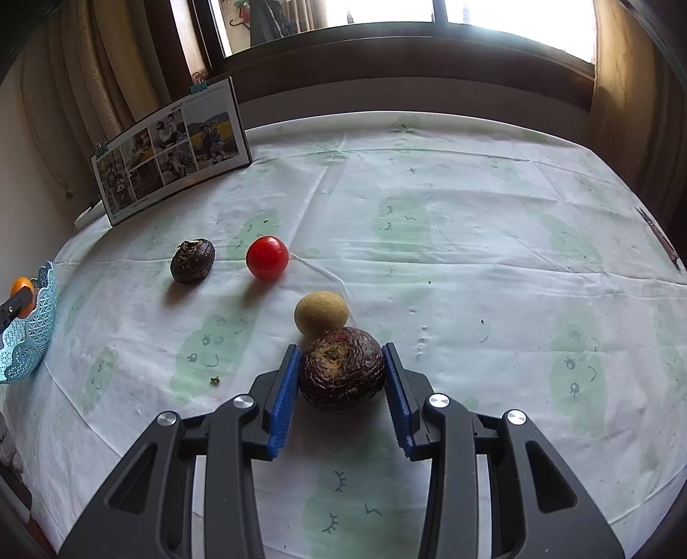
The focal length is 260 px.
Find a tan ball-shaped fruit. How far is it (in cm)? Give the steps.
Pixel: (321, 314)
Opposite edges: (295, 323), (345, 302)
Apparent size = sqrt((345 - 295)**2 + (323 - 302)**2) = 54 px
Actual size ~ 2.8 cm
Depth = focal length * actual size / apparent size = 260 * 2.8 / 54 = 13.5 cm
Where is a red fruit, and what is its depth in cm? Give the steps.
Pixel: (266, 257)
Opposite edges: (252, 274), (283, 243)
Apparent size = sqrt((283 - 252)**2 + (274 - 243)**2) = 44 px
Actual size ~ 2.9 cm
Depth = focal length * actual size / apparent size = 260 * 2.9 / 44 = 17.1 cm
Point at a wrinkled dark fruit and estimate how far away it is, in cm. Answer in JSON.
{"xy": [341, 366], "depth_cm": 10.0}
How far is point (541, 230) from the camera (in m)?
0.167
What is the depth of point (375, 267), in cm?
16.8
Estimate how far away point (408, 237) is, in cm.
18.2
